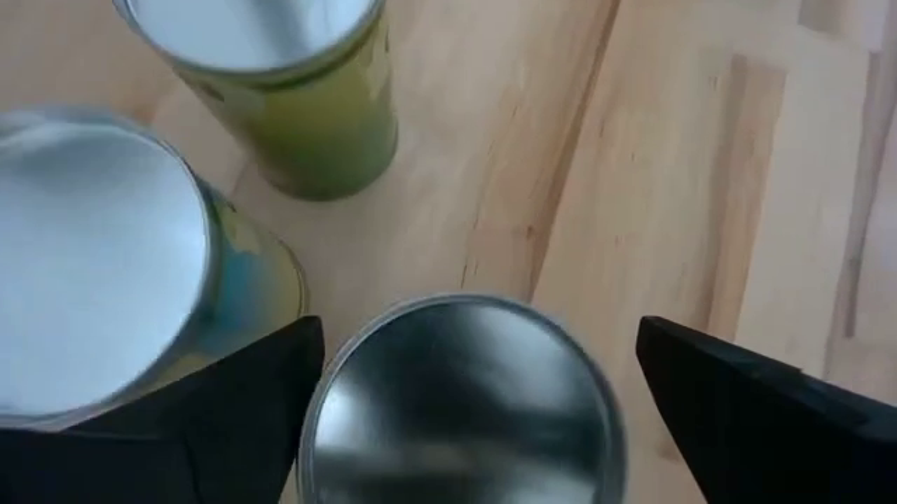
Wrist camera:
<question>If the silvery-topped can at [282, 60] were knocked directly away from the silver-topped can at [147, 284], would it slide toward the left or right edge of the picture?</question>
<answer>Right.</answer>
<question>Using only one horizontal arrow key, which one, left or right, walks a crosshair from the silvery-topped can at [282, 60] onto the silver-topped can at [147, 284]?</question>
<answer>Left.</answer>
